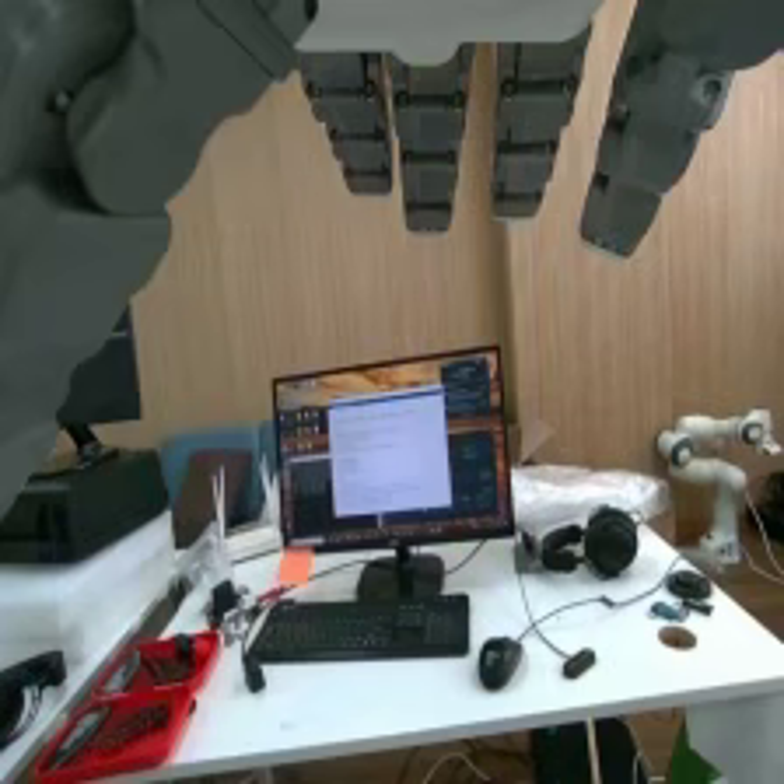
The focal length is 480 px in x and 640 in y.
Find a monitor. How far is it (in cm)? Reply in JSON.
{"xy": [400, 456], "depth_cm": 108.9}
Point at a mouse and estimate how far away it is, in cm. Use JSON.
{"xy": [498, 659], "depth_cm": 79.8}
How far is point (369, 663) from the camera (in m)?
0.89
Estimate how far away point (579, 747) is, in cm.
101.8
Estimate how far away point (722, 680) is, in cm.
73.1
